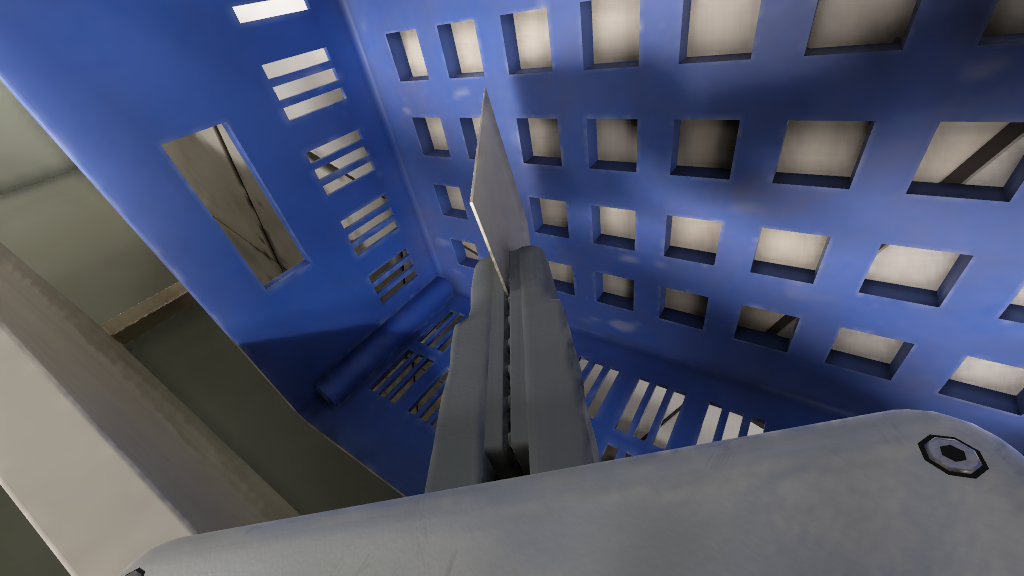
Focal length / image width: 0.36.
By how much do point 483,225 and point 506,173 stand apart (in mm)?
96

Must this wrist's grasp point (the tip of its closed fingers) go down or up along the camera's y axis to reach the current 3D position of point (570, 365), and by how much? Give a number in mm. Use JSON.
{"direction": "down", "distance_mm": 28}

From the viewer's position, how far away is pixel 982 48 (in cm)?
11.6

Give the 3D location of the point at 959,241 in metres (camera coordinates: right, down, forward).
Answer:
(0.166, -0.017, 0.145)

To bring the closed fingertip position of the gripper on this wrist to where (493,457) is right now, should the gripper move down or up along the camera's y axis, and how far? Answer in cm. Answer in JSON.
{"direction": "down", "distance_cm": 4.2}

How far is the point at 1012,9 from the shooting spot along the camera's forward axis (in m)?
0.12

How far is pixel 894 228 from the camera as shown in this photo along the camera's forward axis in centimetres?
15.4

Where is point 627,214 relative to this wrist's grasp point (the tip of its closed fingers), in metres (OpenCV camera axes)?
(0.066, -0.030, 0.084)

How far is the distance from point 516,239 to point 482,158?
0.04 metres

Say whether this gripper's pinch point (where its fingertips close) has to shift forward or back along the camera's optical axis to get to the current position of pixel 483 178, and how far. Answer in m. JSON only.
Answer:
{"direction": "back", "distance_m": 0.034}

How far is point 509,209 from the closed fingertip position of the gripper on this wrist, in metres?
0.02

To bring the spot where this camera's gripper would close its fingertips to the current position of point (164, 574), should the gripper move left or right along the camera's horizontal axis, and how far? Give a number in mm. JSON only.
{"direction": "left", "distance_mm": 46}

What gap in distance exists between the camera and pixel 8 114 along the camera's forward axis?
3.199ft

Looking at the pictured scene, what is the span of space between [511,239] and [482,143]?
33 mm

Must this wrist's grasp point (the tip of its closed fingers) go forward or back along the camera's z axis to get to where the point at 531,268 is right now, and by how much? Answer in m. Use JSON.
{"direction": "back", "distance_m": 0.036}

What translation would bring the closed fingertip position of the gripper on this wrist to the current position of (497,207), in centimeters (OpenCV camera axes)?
(-0.6, -1.2, -2.1)

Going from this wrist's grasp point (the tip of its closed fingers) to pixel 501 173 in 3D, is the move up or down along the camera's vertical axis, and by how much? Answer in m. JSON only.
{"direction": "up", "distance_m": 0.034}

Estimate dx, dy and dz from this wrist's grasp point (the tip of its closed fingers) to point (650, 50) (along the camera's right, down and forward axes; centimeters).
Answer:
(5.6, -8.6, 1.8)

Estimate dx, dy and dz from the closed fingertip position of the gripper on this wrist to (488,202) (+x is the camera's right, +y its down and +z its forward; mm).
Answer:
(-8, -11, -36)

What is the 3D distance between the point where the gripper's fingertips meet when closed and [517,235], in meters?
0.02
